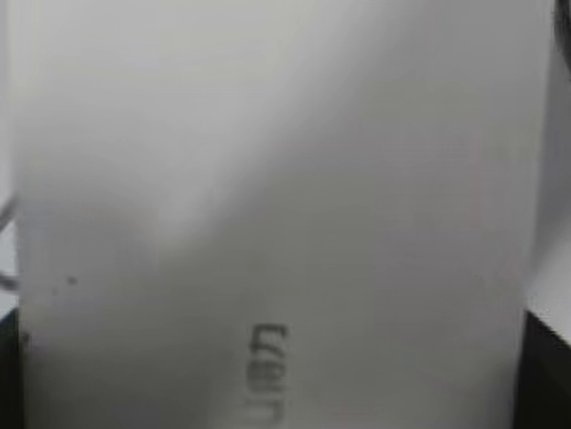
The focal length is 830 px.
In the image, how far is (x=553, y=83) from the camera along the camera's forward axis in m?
0.16

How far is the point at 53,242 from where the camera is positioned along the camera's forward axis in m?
0.10

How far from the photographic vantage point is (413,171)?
0.10 meters

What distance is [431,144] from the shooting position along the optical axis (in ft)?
0.32

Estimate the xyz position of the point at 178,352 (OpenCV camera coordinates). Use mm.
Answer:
(-13, 17, 102)

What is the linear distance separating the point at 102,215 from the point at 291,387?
0.03 meters

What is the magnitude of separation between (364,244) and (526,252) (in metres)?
0.02

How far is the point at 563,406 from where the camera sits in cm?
9.0

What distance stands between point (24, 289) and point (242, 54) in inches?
1.53

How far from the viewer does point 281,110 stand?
0.10m

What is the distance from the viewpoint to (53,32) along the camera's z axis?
0.10 metres

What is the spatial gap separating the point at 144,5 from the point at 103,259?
30 millimetres

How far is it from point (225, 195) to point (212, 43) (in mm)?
18

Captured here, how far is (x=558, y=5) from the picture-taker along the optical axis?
0.16m

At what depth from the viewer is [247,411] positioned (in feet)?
0.34

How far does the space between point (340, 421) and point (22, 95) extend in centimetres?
5.5

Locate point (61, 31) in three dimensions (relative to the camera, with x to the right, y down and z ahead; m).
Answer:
(-0.026, -0.021, 0.095)

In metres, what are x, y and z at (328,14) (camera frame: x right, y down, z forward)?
(0.005, -0.023, 0.094)
